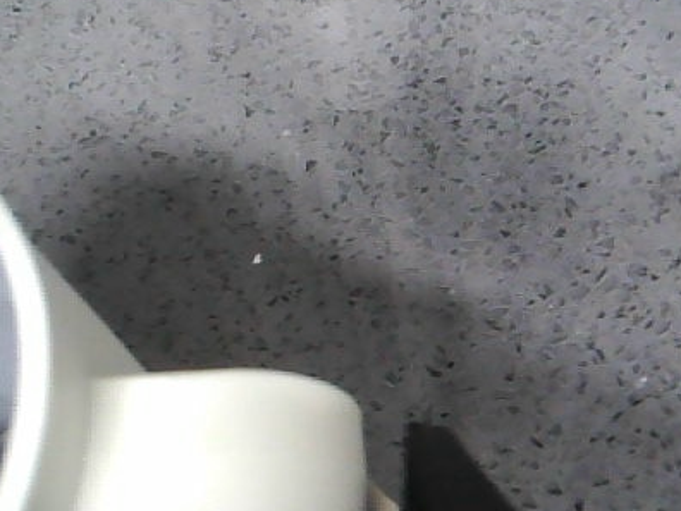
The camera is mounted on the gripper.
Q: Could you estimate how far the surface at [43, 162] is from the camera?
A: Roughly 227 mm.
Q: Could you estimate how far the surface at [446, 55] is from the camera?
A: Roughly 228 mm.
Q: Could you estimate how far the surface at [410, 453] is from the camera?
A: Roughly 105 mm.
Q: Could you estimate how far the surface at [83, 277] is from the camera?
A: Roughly 209 mm.
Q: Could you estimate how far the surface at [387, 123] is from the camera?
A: Roughly 220 mm.
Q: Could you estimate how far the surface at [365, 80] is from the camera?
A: Roughly 228 mm.
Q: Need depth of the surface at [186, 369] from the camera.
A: Roughly 195 mm.
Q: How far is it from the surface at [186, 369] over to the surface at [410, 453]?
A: Roughly 100 mm.
